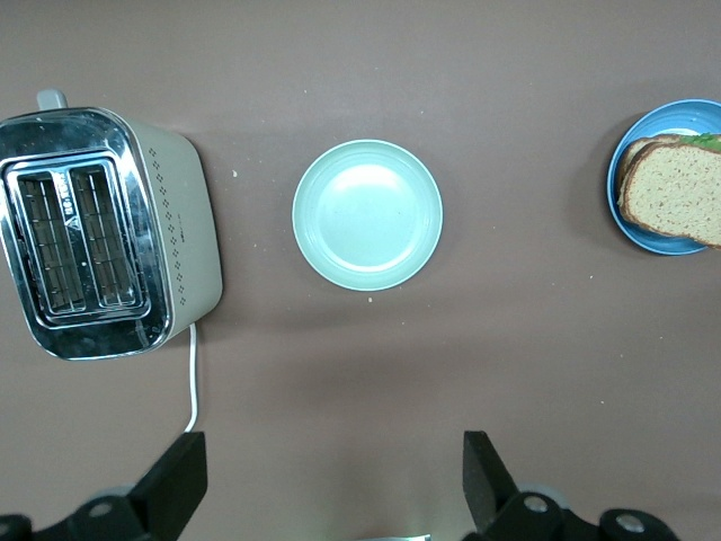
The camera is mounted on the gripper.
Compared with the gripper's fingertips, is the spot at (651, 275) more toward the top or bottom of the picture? The spot at (651, 275) is closer to the top edge than the gripper's fingertips.
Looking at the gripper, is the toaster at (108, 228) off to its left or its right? Confirmed: left.
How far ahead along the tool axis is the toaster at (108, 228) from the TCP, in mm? About 280mm.
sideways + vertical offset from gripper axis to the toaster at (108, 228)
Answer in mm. Move the gripper 247mm left and 85mm up.
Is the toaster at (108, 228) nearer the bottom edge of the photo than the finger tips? No.
